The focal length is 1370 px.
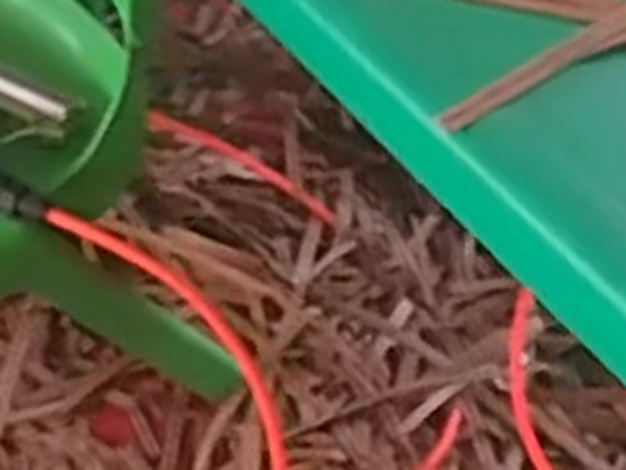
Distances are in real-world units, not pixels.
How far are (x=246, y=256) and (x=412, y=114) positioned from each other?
55.4 cm

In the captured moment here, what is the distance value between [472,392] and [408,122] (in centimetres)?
51.2

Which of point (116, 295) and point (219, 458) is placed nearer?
point (116, 295)

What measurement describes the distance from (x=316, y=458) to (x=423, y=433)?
0.093 meters

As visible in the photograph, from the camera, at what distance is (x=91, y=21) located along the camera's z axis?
1001 mm

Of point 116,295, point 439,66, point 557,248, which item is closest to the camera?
point 557,248

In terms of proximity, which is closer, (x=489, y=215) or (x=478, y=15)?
(x=489, y=215)

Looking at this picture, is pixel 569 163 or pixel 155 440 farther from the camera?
pixel 155 440

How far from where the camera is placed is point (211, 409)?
1.113 m

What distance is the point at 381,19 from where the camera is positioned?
2.289 feet

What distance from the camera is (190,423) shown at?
43.71 inches

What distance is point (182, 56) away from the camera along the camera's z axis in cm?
153.0

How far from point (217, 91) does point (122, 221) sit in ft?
1.054

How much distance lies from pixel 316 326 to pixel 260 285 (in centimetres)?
6.9

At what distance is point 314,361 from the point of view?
1.109 m

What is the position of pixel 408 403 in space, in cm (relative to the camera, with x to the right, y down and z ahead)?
(7.5, 13.2, 108.5)

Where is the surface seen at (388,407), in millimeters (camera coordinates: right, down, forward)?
(59, 135, 1081)

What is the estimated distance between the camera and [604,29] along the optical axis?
0.678m

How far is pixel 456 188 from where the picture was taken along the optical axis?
0.636 m

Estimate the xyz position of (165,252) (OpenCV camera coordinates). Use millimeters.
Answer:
(-128, 15, 1187)

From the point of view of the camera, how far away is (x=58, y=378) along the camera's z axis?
114.4 centimetres

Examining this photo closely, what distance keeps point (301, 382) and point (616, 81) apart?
0.486m

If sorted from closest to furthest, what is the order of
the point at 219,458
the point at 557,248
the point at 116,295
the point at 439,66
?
the point at 557,248 → the point at 439,66 → the point at 116,295 → the point at 219,458
